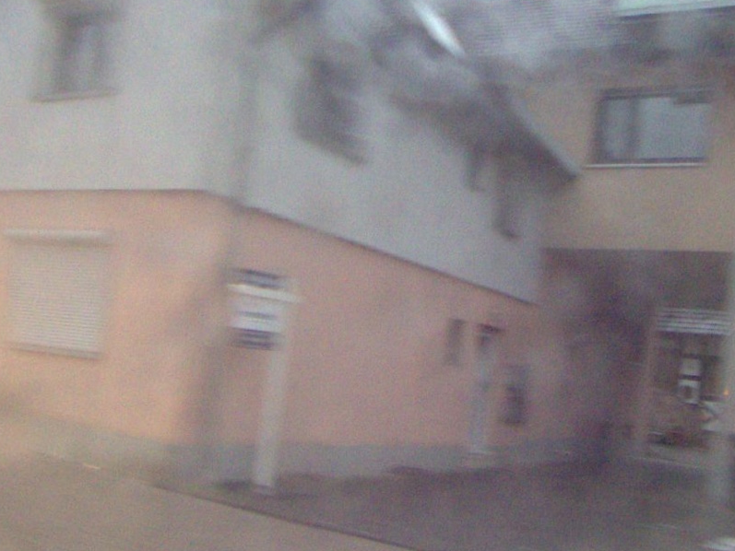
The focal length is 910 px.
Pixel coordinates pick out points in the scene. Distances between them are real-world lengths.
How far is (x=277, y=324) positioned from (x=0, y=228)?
384 cm

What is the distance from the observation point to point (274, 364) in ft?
33.2

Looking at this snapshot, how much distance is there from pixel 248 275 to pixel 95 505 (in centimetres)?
282

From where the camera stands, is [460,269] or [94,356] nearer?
[94,356]

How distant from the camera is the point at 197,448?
9178 millimetres

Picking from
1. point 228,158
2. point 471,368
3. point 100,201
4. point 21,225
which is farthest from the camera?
point 471,368

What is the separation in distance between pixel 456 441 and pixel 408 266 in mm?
2990

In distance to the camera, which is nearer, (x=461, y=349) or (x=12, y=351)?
(x=12, y=351)

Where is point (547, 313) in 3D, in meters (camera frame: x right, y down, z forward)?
(3.26, 0.66, 16.30)

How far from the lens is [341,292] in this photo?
36.6 ft

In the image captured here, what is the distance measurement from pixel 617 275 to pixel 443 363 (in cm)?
639

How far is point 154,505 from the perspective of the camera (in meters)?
8.80

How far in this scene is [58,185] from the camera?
1043 cm

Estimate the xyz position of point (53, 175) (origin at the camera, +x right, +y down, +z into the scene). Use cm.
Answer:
(-345, -104, 1046)

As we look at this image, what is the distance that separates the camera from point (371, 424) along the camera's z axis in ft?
38.8

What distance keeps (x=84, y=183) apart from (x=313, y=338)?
2.96m

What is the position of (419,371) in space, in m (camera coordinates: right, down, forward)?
(0.74, 1.31, 12.81)

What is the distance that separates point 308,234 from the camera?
10.6 meters

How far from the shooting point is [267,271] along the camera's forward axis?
1000cm

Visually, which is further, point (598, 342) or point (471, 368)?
point (598, 342)

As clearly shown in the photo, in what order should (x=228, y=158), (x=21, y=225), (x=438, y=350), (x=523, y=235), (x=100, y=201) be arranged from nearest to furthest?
(x=228, y=158)
(x=100, y=201)
(x=21, y=225)
(x=438, y=350)
(x=523, y=235)

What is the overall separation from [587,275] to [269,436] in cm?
1015

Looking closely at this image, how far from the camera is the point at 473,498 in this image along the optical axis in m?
10.7
